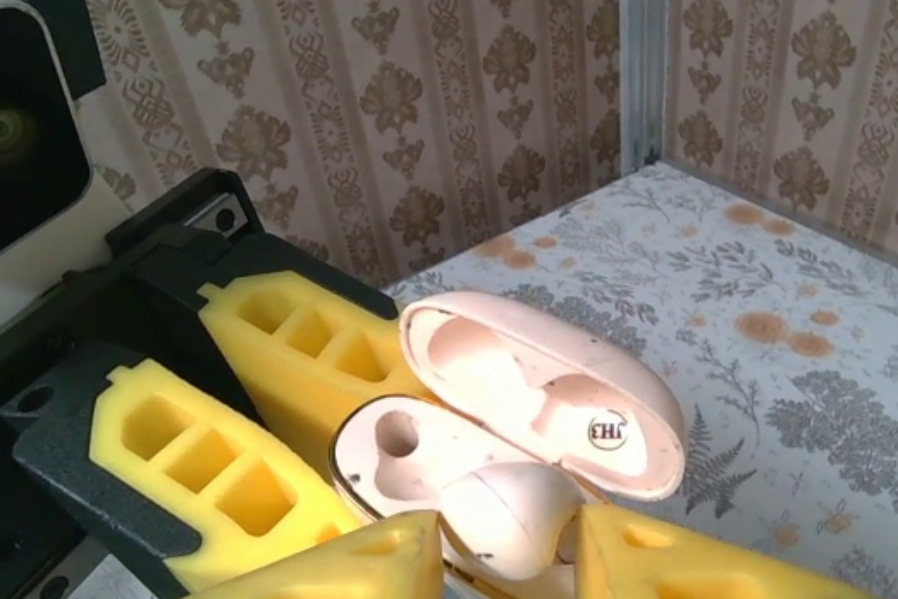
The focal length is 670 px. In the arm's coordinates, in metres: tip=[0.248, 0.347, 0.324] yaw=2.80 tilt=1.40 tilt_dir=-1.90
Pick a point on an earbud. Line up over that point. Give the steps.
Earbud: at (506, 517)
Spot straight below the gripper: (510, 539)
Error right in the image ≈ 0.000 m
Error up in the image ≈ -0.004 m
Image right, in the arm's axes = (cos(yaw), sin(yaw)) = (cos(2.80), sin(2.80)) = (-0.942, 0.335)
Image up, in the arm's axes = (-sin(yaw), cos(yaw)) = (-0.335, -0.942)
Move = error right × image right + error up × image up = 0.000 × (-0.942, 0.335) + (-0.004) × (-0.335, -0.942) = (0.001, 0.004) m
Target = tip + move = (0.248, 0.347) + (0.001, 0.004) = (0.249, 0.351) m
Distance to move = √(0.001² + 0.004²) = 0.004 m
Lined up before moving (within 0.02 m)? 0.004 < 0.02, so yes
